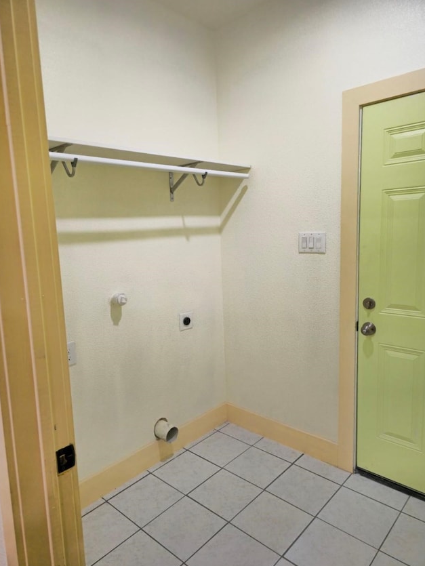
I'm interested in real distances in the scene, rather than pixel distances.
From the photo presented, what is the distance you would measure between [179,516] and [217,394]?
944 mm

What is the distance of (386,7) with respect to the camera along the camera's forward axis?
175 centimetres

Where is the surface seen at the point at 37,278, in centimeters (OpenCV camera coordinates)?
(-34, -1, 75)

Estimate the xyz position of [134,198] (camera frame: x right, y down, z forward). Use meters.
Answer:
(-0.43, -0.47, 2.10)

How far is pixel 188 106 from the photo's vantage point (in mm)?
2350

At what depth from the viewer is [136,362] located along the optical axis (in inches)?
85.8

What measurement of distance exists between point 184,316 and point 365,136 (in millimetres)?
1429

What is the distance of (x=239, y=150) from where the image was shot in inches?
96.8

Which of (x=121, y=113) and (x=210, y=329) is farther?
(x=210, y=329)

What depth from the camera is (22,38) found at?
0.70 metres

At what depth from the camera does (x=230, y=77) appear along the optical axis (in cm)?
243

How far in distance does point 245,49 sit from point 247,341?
1.84 meters

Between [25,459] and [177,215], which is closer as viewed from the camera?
[25,459]

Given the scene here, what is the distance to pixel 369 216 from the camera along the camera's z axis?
194 centimetres

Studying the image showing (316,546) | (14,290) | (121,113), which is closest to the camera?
(14,290)

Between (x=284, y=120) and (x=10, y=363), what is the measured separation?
79.0 inches

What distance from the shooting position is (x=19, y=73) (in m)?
0.70

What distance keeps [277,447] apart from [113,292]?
4.70ft

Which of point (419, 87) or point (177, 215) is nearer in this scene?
point (419, 87)

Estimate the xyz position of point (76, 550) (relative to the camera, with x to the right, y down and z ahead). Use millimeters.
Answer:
(-306, 603, 860)

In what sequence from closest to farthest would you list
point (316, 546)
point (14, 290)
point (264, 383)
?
1. point (14, 290)
2. point (316, 546)
3. point (264, 383)

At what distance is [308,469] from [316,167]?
172cm

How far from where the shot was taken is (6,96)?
2.27ft
